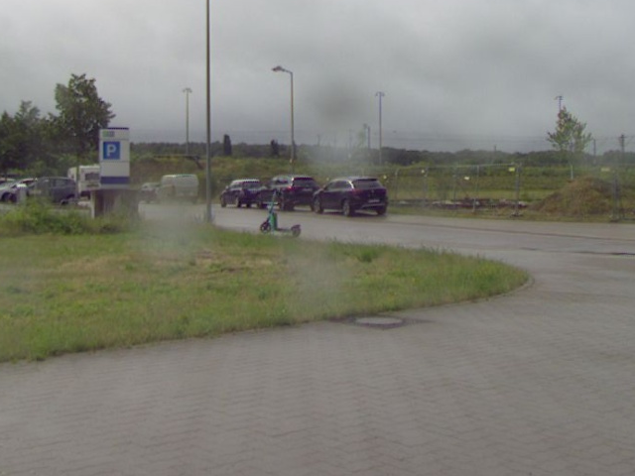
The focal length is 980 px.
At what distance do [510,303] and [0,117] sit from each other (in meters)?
59.5

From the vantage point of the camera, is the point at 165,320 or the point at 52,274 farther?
the point at 52,274

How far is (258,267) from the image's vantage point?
1593 centimetres

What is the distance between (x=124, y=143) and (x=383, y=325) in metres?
24.5

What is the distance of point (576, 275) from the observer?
48.8ft

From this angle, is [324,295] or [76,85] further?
[76,85]

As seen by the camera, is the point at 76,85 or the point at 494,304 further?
the point at 76,85

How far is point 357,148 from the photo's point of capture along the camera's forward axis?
69074 mm

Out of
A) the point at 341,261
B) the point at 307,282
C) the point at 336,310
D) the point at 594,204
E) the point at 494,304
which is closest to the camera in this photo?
the point at 336,310

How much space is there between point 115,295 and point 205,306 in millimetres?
2157

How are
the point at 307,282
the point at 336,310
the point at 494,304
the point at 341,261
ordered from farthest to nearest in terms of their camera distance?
the point at 341,261 > the point at 307,282 > the point at 494,304 > the point at 336,310

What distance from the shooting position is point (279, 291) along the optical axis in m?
12.4

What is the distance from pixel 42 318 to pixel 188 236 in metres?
14.2

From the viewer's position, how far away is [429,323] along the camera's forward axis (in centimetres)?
932

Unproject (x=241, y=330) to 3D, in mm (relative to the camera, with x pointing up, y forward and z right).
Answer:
(-777, 8664, -678)

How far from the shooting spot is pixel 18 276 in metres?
13.7

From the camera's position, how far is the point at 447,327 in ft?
29.8

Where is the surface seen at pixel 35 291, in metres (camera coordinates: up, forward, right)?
(-0.64, 11.90, -3.49)

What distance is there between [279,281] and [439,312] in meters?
3.65

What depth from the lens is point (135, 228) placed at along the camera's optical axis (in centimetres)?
2648

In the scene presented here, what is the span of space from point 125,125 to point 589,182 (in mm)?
21617

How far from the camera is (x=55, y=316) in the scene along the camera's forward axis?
9583 mm

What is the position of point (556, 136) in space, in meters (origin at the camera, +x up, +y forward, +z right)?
(6.43, 65.98, 15.24)
